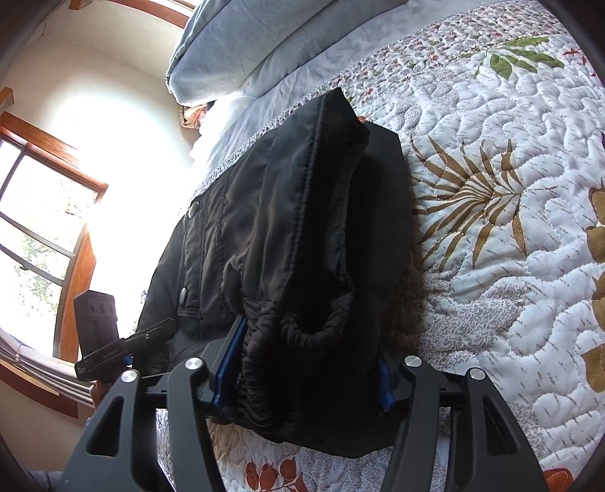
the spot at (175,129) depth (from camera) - 66 inches
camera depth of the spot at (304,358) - 3 inches
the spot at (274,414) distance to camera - 3 inches
